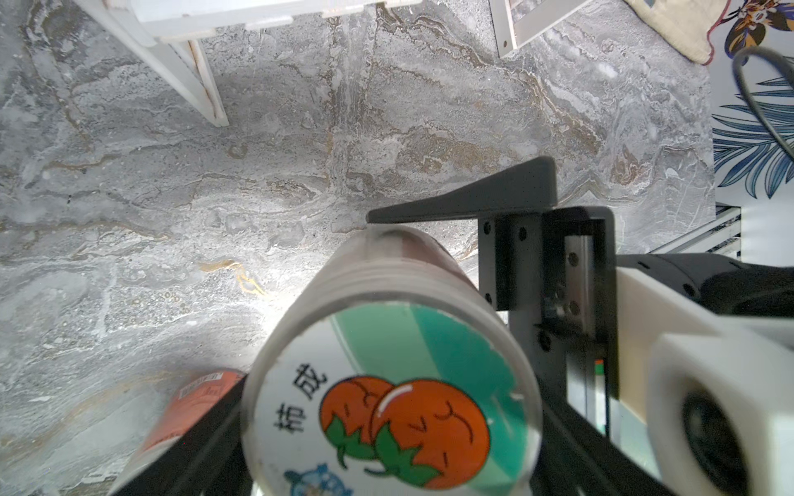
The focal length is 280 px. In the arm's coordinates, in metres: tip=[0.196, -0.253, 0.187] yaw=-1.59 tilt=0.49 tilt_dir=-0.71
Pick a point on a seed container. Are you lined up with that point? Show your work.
Seed container: pixel (387, 399)
Where the gripper would land: (391, 389)
Error right in the image ≈ -0.011 m
Error up in the image ≈ 0.019 m, ignoring height (the point only appears below the landing spot because of the viewpoint)
Image right, in the arm's axes = (cos(yaw), sin(yaw)) = (cos(-1.59), sin(-1.59)) = (-0.019, -1.000)
Image up, in the arm's axes = (-sin(yaw), cos(yaw)) = (1.000, -0.019)
Move = error right × image right + error up × image up = -0.011 × (-0.019, -1.000) + 0.019 × (1.000, -0.019) = (0.019, 0.011) m
Goal = tip + move = (0.196, -0.253) + (0.019, 0.011) = (0.215, -0.242) m
Length of the move = √(0.019² + 0.011²) = 0.022 m
Lined up (within 0.02 m)? 0.022 ≥ 0.02, so no
